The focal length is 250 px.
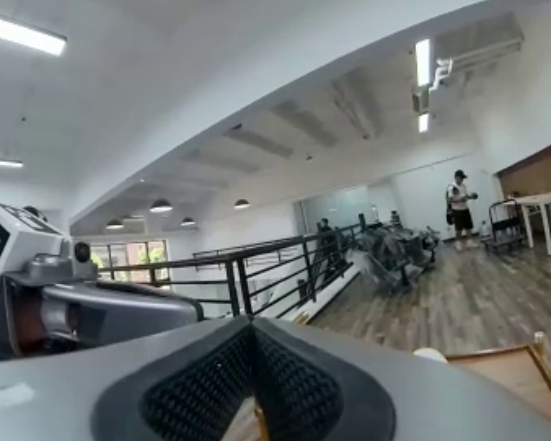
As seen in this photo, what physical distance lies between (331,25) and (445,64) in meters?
2.299

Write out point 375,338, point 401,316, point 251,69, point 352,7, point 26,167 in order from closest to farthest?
1. point 352,7
2. point 251,69
3. point 375,338
4. point 401,316
5. point 26,167

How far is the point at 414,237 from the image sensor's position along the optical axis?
3682 millimetres

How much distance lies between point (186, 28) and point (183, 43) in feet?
0.640

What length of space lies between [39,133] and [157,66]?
10.325ft

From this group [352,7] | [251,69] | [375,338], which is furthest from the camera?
[375,338]

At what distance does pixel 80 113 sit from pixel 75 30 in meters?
1.896

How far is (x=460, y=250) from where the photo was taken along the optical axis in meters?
4.521

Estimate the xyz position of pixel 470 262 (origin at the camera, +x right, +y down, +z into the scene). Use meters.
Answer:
(3.197, 0.736, 3.526)

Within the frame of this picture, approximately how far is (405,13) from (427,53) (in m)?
1.775

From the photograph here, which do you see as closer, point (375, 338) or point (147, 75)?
point (375, 338)

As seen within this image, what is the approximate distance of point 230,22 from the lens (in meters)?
1.911

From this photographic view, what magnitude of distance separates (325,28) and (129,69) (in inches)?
110.89

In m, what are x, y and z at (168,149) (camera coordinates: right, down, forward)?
(-1.131, -0.745, 2.388)

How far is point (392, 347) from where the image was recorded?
1880 mm

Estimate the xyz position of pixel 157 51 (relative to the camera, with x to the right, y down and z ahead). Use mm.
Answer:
(-1519, -2183, 2544)

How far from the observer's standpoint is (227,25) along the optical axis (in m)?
1.931

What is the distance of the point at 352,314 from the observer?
2846mm

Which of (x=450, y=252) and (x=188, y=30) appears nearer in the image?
(x=188, y=30)

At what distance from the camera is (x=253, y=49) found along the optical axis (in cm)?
180.0

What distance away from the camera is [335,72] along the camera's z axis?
62.32 inches

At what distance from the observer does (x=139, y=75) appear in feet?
9.011
